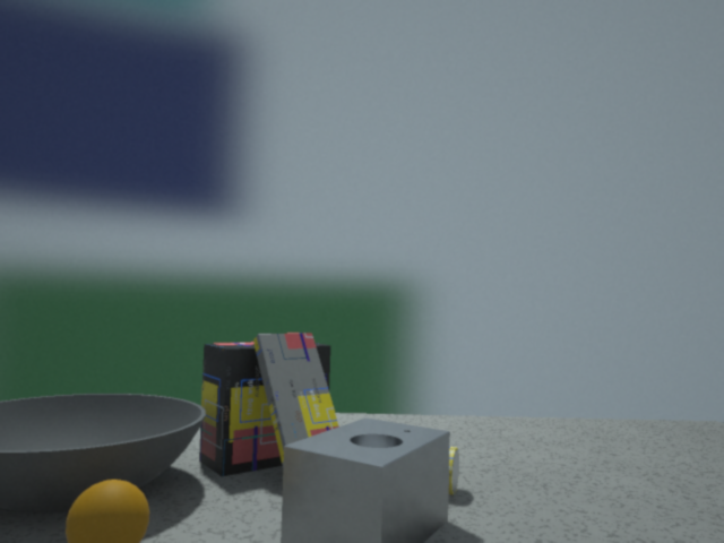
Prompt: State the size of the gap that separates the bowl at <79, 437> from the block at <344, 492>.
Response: 3.4 inches.

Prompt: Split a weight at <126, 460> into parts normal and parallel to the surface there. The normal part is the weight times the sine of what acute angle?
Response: 28°.

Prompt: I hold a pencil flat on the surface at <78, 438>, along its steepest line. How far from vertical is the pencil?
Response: 46°.

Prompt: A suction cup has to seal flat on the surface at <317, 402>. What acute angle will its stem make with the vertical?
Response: 57°.

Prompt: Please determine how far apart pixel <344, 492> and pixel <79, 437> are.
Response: 10.7 inches.

